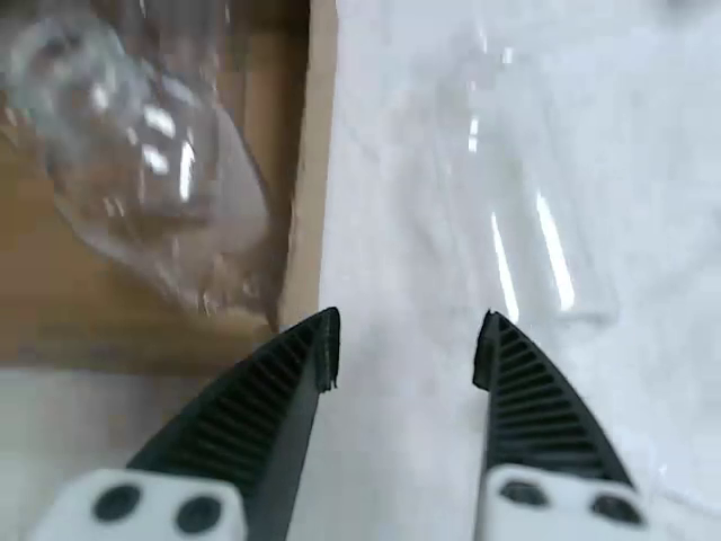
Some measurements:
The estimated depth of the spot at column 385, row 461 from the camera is 17.7 centimeters.
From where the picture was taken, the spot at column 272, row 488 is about 8.9 centimeters away.
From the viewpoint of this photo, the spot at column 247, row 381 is 10.7 centimeters away.
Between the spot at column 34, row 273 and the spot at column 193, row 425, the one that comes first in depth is the spot at column 193, row 425.
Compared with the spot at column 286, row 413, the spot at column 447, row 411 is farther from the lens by 7.9 centimeters.
